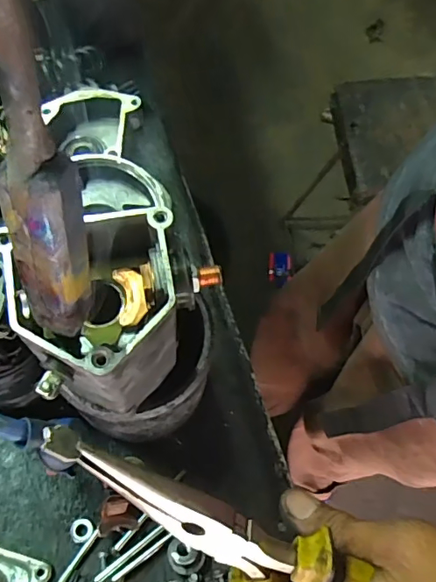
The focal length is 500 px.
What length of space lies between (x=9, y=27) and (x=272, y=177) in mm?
1461

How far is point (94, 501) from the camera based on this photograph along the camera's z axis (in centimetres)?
37.3

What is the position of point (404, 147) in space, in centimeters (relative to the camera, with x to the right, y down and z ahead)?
(33.3, -24.9, 98.0)

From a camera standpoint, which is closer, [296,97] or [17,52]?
[17,52]

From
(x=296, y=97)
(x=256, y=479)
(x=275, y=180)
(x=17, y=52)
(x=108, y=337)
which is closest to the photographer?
(x=17, y=52)

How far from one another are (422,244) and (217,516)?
30.9cm

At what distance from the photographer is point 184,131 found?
60.07 inches

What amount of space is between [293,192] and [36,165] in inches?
56.42

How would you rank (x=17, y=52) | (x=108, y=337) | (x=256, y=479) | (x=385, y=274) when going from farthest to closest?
(x=385, y=274), (x=256, y=479), (x=108, y=337), (x=17, y=52)

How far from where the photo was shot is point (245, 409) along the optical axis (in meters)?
0.42

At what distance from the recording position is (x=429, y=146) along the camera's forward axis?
47.9cm

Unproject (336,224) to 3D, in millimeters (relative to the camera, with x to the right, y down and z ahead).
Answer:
(334, -176, 1507)

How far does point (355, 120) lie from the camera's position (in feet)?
3.32

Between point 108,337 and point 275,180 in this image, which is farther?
point 275,180

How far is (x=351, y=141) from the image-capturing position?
1.00 meters

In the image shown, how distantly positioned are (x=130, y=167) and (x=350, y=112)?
789 millimetres

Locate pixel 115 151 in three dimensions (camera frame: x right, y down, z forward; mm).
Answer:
(-81, -105, 403)

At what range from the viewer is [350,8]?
1925 millimetres

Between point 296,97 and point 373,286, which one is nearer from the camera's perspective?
point 373,286

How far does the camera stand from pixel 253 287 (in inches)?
54.85

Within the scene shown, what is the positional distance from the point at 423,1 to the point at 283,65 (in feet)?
1.84

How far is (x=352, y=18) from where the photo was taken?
1.90 m

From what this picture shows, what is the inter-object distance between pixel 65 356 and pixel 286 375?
0.78m
